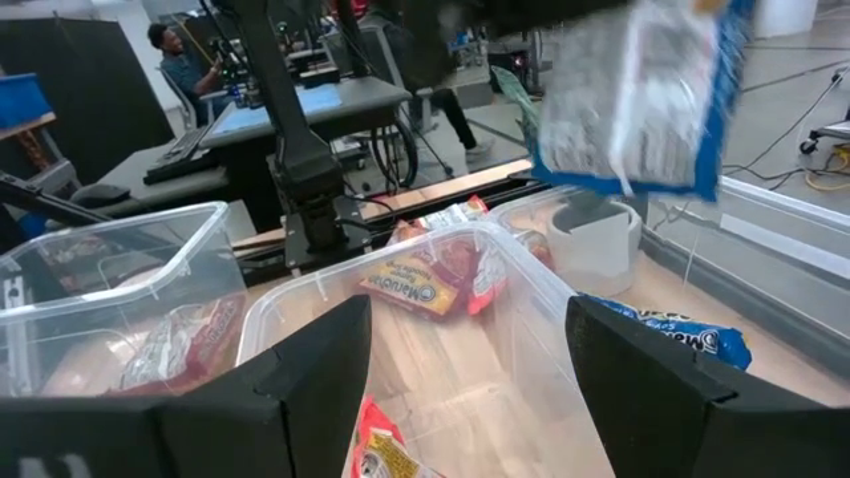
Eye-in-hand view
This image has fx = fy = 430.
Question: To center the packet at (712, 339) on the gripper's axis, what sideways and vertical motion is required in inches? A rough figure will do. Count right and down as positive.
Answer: (6, 3)

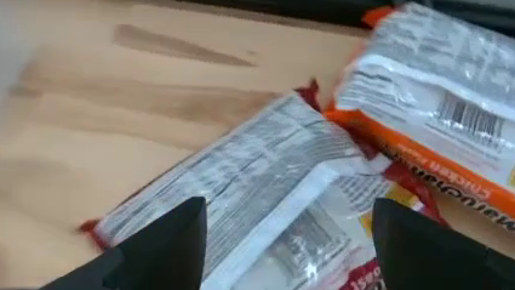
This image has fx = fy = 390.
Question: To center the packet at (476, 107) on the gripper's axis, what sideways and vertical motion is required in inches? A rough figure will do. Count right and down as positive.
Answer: (4, 0)

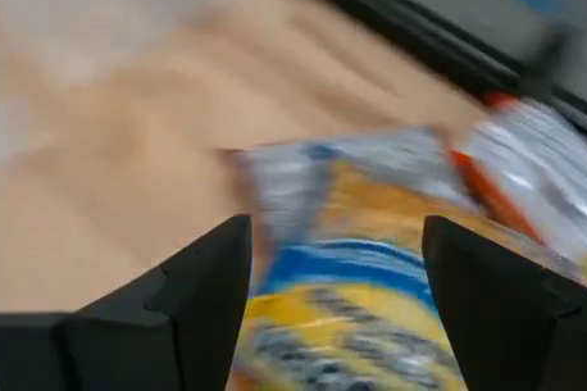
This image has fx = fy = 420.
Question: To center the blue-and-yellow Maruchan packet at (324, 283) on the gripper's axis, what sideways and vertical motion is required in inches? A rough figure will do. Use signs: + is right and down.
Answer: (0, 2)

